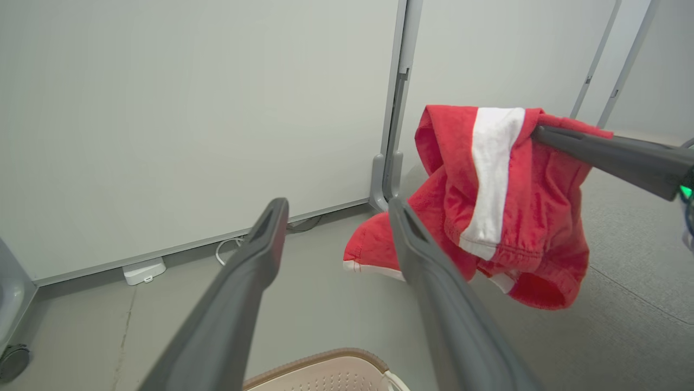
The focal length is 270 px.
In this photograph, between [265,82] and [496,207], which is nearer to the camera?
[496,207]

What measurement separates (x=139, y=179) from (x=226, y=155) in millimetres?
191

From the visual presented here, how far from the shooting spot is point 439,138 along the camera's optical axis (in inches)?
8.10

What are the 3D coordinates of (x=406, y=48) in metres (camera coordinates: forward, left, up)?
(0.730, -0.169, 0.393)

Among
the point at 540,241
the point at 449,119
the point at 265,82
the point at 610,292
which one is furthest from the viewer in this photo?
the point at 265,82

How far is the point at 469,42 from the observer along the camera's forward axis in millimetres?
805

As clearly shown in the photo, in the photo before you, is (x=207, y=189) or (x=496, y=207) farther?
(x=207, y=189)

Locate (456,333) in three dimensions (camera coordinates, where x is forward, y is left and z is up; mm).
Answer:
(54, -23, -30)

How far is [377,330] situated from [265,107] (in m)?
0.579

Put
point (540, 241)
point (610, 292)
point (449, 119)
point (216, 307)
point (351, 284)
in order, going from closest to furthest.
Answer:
point (216, 307), point (540, 241), point (449, 119), point (610, 292), point (351, 284)

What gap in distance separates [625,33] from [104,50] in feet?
5.629

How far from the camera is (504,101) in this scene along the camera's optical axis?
1.009 m

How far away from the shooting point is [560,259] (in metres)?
0.188

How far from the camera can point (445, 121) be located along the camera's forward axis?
0.209 metres

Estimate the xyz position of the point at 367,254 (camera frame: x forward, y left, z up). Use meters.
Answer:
(0.236, -0.020, -0.059)

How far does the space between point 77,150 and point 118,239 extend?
0.747 ft

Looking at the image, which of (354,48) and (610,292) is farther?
(354,48)

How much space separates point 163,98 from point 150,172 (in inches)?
6.69

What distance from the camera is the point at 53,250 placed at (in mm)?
552

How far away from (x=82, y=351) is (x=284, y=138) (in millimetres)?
635

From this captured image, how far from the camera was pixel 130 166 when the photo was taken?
55.4 centimetres

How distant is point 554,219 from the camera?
16.5cm

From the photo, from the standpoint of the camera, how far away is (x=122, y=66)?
0.473 metres
